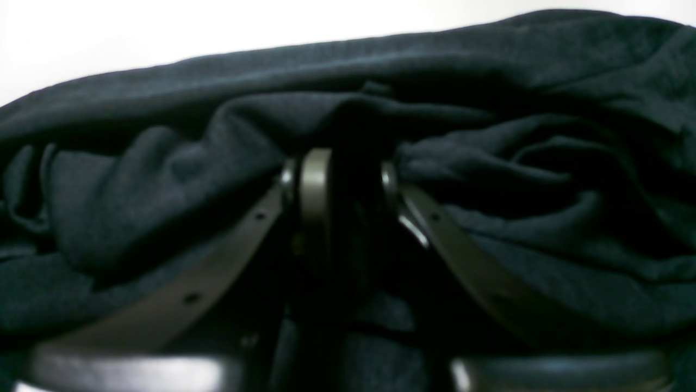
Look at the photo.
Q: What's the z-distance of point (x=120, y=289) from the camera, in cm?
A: The depth is 11.9 centimeters.
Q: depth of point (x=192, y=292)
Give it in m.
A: That's 0.058 meters.
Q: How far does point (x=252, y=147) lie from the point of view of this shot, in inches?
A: Somewhere near 4.6 inches.
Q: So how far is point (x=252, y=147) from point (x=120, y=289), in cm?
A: Close to 7.8 centimeters.
